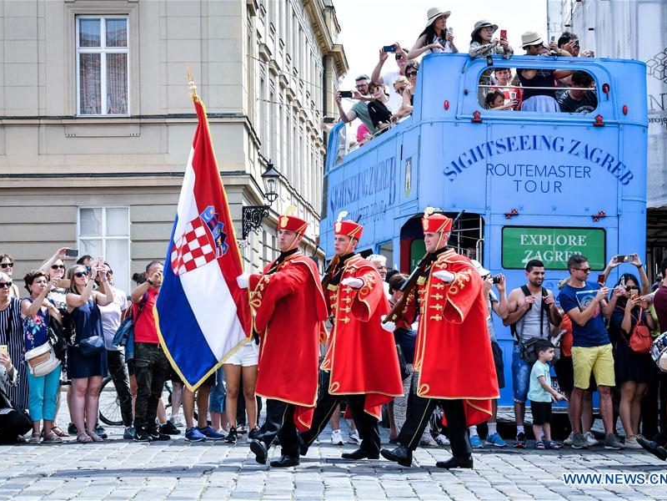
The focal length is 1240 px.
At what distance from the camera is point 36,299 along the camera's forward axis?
11.1 metres

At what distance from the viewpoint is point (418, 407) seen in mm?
9274

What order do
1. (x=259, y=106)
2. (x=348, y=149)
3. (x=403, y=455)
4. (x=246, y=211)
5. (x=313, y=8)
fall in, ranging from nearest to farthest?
(x=403, y=455) < (x=348, y=149) < (x=246, y=211) < (x=259, y=106) < (x=313, y=8)

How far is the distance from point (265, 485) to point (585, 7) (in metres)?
16.7

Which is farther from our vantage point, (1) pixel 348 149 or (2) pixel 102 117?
(2) pixel 102 117

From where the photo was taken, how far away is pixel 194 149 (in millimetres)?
10260

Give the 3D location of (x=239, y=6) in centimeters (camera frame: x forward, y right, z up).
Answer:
(2404, -183, 475)

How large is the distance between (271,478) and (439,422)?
334cm

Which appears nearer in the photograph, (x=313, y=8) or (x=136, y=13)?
(x=136, y=13)

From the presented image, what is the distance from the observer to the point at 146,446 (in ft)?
35.9

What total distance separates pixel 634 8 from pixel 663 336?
1132 cm

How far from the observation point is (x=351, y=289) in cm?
984

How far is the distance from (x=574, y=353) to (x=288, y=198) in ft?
80.2

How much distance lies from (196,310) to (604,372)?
3756 mm

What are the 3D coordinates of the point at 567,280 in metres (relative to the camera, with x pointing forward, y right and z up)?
(11.39, 2.15, -0.27)

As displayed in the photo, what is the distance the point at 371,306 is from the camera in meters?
9.45

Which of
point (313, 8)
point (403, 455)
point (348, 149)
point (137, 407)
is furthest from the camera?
point (313, 8)

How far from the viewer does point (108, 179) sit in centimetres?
2378

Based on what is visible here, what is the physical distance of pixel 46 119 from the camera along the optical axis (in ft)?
78.0

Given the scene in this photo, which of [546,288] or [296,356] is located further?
[546,288]

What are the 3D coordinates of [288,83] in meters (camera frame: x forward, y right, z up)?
(35.02, -1.29, 4.74)

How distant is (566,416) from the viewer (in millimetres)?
12835

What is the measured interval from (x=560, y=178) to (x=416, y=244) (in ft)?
7.33
